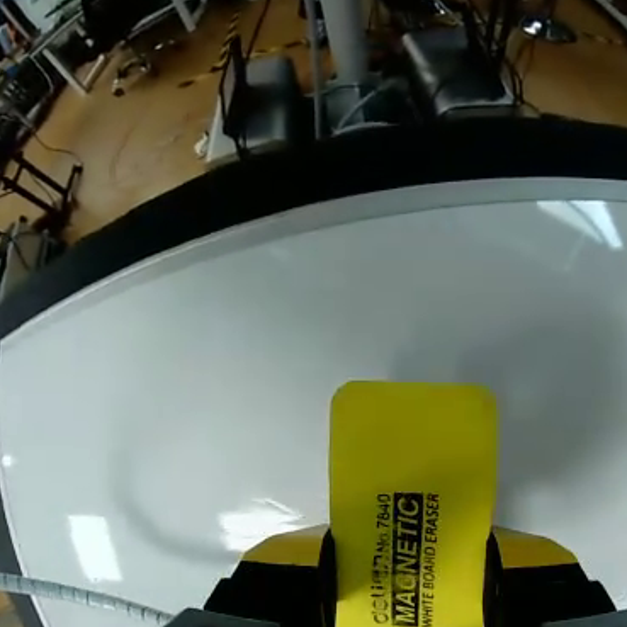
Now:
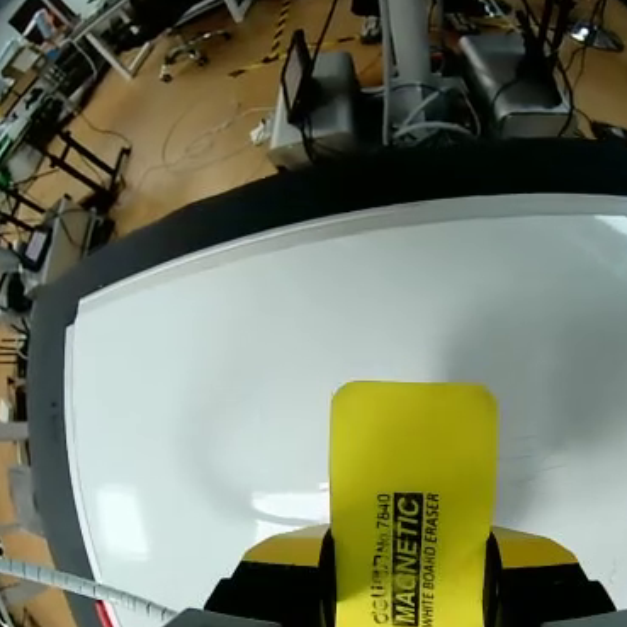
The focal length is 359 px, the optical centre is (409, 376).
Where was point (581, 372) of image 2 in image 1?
hidden
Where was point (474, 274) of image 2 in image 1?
[342, 287]
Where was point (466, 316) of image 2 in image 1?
[331, 341]
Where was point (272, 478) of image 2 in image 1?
[153, 529]
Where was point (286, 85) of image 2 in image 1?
[223, 93]
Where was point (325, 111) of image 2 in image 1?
[261, 119]
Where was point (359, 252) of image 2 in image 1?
[217, 274]
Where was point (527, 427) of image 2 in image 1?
hidden
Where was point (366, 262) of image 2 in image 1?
[223, 285]
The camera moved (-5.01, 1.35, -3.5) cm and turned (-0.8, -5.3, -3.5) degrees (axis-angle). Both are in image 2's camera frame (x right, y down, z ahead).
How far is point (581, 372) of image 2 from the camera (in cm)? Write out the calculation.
In image 1: hidden, so can't triangulate
Depth by eye ≈ 18.5 cm
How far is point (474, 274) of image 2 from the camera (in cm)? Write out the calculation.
In image 1: (342, 287)
Lens distortion: small
Corrected for the turn = (342, 287) rotated by (0.8, 5.3, 3.5) degrees = (381, 280)
Disparity in x = 381 − 474 = -93 px
Pixels from centre = 381 − 409 = -28 px
Depth = (focal length × move right − pixels from centre × move ahead) ÷ disparity = (359 × (-5.01) − (-28) × (-3.5)) ÷ (-93) = (-1798.59 − 98) ÷ (-93) = -1896.59 ÷ (-93) = 20.4 cm
